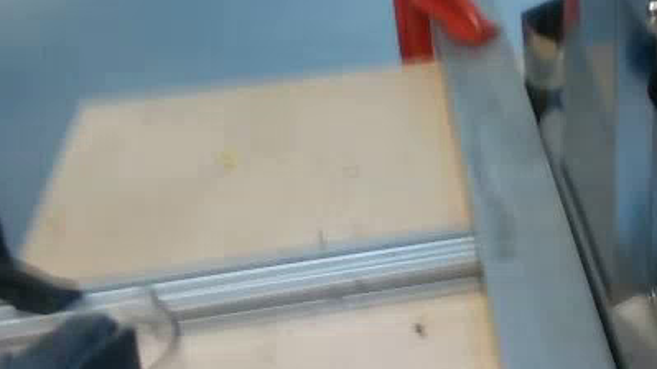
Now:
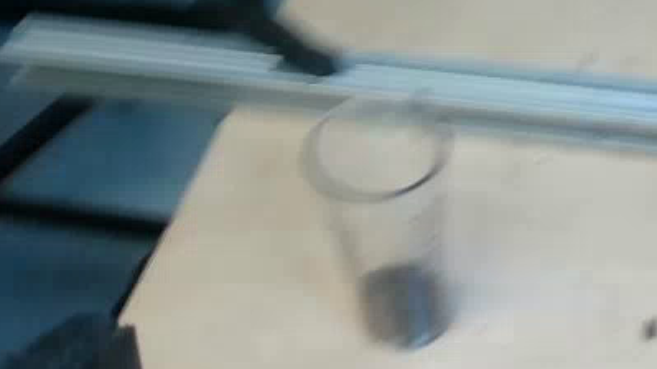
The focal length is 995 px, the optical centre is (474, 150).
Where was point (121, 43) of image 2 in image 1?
out of view
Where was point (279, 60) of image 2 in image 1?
[13, 309]
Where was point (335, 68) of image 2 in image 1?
[74, 298]
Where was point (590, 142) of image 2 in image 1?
[331, 306]
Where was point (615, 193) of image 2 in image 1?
[361, 345]
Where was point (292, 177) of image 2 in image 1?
out of view
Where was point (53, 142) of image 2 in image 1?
out of view
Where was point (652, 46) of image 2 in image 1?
[375, 212]
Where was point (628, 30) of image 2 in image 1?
[351, 204]
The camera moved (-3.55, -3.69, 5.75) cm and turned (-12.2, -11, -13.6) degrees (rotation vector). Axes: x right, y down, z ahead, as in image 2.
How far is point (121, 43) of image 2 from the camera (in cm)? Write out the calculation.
Match in image 1: out of view, so can't triangulate
Estimated depth ~ 53.8 cm
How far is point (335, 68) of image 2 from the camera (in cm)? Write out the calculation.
Match in image 1: (74, 298)
Lens distortion: small
With the camera's turn undone = (74, 298) rotated by (12.2, 11, 13.6) degrees = (284, 13)
Parallax in y = 13 - 68 = -55 px
Pixels from centre = 13 - 150 = -137 px
Depth = (focal length * move down - pixels from centre * move ahead) / parallax = (995 * (-3.69) - (-137) * 5.75) / (-55) = (-3671.55 - (-787.75)) / (-55) = -2883.8 / (-55) = 52.4 cm
